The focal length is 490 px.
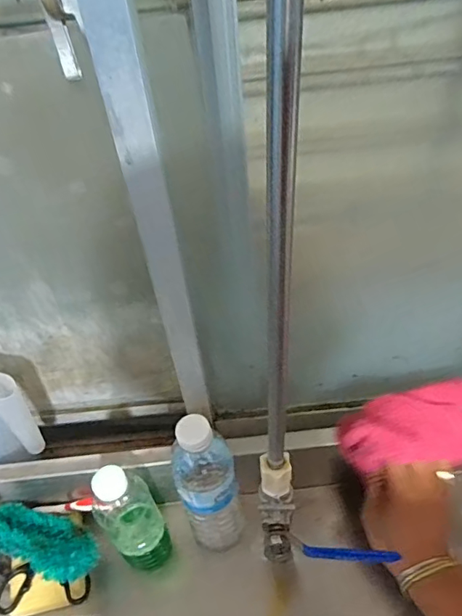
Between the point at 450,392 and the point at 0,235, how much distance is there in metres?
0.49

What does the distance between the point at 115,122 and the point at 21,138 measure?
10.3 centimetres

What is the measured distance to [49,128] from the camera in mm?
402

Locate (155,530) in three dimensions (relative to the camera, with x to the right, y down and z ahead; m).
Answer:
(-0.081, 0.238, 0.517)

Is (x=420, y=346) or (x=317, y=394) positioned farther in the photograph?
(x=317, y=394)

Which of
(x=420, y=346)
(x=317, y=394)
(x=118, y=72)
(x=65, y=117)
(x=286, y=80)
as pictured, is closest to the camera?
(x=286, y=80)

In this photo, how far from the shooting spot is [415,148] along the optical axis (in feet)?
2.03

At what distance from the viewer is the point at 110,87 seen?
13.41 inches

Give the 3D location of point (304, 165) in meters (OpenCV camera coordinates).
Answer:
(0.094, -0.181, 0.633)

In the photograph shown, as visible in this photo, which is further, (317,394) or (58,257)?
(317,394)

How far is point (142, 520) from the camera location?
52.0cm

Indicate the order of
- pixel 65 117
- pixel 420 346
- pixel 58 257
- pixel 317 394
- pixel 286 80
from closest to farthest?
pixel 286 80, pixel 65 117, pixel 58 257, pixel 420 346, pixel 317 394

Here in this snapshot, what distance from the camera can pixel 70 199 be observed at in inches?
17.85

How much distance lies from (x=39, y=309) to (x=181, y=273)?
190mm

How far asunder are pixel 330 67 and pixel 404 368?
1.164ft

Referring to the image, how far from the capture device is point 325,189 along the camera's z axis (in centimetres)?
64.9

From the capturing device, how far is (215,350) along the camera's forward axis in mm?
549

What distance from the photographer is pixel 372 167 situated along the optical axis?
24.83 inches

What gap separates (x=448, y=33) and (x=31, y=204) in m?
0.48

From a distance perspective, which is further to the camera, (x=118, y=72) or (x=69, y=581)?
(x=69, y=581)

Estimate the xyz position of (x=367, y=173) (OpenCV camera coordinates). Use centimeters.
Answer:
(17.5, -17.2, 63.6)

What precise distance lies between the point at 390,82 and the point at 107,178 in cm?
34.9

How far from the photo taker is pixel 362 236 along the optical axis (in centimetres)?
67.2
